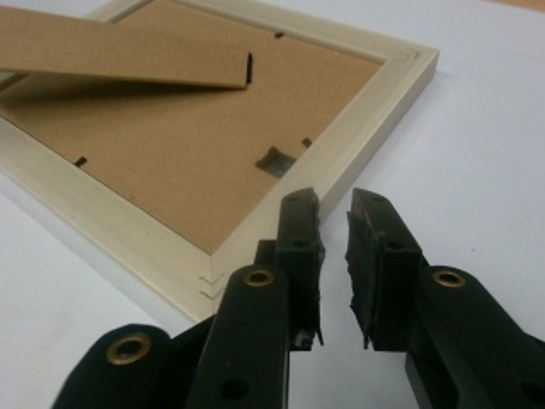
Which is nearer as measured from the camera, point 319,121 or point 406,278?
point 406,278

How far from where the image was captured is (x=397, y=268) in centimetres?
7.3

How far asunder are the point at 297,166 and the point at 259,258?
0.090 m

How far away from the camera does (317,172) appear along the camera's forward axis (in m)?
0.168

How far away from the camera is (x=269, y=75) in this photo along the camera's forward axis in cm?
22.2

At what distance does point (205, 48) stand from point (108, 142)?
8.1 centimetres

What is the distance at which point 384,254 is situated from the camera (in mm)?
73

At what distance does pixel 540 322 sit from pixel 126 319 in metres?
0.166

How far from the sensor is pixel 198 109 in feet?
0.692

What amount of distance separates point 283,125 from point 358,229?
115 mm

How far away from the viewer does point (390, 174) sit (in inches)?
7.34

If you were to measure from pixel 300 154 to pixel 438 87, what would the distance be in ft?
0.355

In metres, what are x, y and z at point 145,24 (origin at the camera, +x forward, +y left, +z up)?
(0.281, 0.094, 0.134)

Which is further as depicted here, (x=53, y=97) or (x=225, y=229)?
(x=53, y=97)

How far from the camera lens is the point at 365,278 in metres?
0.083

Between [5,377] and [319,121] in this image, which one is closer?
[5,377]

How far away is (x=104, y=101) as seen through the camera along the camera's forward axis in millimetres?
226

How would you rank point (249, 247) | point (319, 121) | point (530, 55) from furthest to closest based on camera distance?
point (530, 55)
point (319, 121)
point (249, 247)

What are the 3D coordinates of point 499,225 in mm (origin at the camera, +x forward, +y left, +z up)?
(162, -104, -10)

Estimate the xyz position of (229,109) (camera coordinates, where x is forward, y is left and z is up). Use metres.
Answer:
(0.208, 0.024, 0.053)

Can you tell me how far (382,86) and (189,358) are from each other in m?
0.179

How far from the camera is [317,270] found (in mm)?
78

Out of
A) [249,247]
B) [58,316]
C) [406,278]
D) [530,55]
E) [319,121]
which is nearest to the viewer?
[406,278]
